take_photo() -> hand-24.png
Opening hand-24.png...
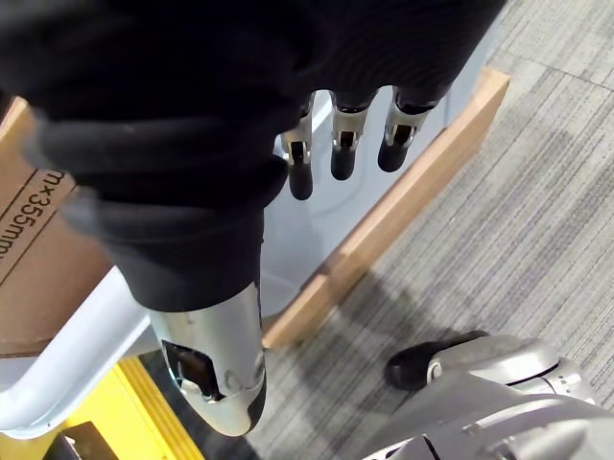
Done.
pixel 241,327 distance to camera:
7.4 cm
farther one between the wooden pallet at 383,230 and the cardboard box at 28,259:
The wooden pallet
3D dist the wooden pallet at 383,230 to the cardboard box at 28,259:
44.7 cm
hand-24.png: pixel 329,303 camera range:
56.6 cm
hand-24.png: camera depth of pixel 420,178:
44.0 cm
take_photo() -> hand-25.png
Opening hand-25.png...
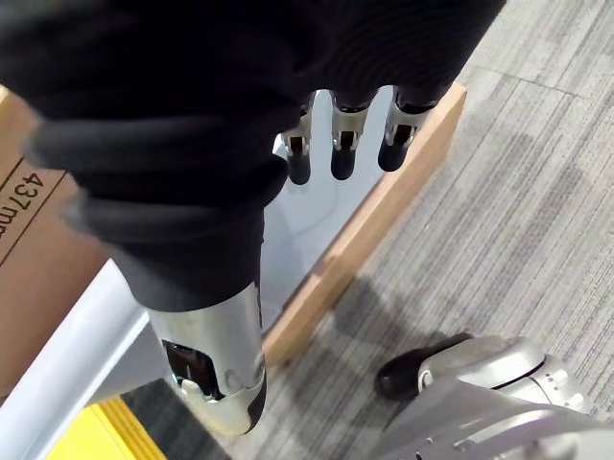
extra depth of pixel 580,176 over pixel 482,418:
28.5 cm
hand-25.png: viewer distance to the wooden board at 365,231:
47.5 cm
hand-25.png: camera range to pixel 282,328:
44.4 cm
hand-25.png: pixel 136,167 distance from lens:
4.7 cm
